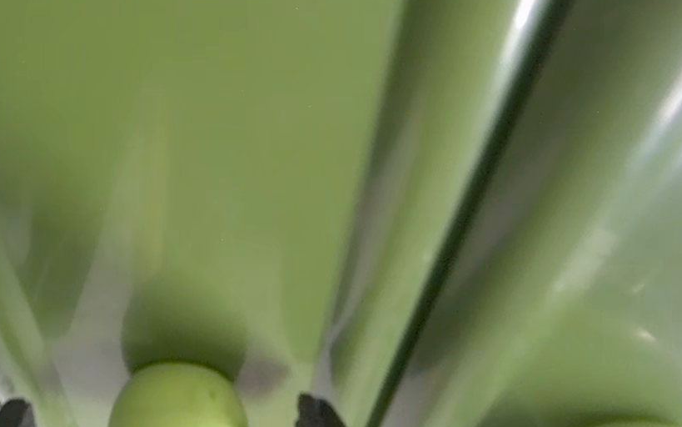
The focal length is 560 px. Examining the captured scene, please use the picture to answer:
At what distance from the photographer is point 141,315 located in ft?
0.296

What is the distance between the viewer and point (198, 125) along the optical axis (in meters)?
0.061

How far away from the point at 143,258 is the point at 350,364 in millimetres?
43

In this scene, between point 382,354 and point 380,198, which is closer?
point 380,198

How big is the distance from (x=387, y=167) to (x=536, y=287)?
28 millimetres

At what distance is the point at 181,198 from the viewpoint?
7.2cm

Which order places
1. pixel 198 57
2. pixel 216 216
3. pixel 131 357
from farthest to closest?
pixel 131 357, pixel 216 216, pixel 198 57

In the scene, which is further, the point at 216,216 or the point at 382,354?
the point at 382,354

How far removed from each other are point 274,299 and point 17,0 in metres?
0.059

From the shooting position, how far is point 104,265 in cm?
8.0

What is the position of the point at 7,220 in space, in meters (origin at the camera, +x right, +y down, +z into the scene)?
(-0.046, 0.002, 0.070)

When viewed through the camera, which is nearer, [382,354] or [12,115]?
[12,115]

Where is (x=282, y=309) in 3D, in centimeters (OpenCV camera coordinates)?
(-1.0, 1.4, 9.4)

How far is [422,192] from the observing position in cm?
7.6

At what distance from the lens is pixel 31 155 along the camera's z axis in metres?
0.061

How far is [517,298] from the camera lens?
0.293 ft

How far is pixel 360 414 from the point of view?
121 millimetres

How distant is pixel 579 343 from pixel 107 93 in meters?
0.081

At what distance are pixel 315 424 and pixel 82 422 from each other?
5.3 centimetres

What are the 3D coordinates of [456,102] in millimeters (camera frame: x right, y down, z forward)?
(12, -11, 65)

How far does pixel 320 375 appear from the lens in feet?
0.360

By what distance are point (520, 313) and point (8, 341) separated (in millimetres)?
81

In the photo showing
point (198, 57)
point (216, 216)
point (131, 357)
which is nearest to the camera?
point (198, 57)
